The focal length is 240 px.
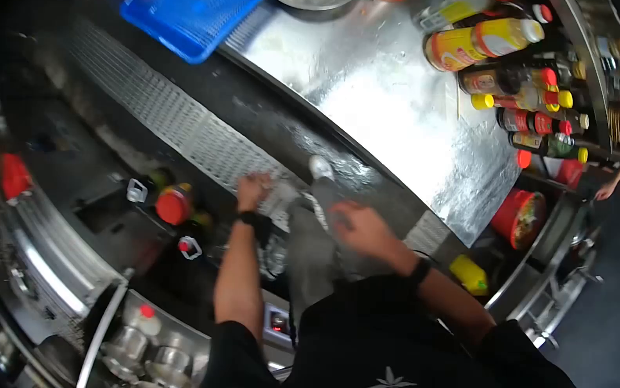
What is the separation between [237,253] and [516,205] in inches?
62.49

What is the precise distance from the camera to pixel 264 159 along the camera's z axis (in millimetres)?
1228

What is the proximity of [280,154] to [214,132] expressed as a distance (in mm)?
372

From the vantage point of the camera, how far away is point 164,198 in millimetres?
957

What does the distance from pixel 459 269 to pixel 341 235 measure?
158.2cm

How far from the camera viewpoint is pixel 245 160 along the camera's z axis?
1224 mm

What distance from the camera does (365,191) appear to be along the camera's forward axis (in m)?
1.287

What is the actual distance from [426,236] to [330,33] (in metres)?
1.464

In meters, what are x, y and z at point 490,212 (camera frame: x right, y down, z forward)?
(0.505, 0.051, 0.534)

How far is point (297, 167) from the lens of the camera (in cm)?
122.8

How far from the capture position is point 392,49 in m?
0.396

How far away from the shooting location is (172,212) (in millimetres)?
965

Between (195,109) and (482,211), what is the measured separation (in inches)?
51.06

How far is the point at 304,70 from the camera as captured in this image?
39.2 centimetres

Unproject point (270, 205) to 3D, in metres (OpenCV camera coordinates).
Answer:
(-0.227, 0.062, 1.356)

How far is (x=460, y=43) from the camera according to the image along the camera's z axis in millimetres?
291

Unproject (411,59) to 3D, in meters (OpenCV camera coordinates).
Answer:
(0.203, -0.276, 0.403)
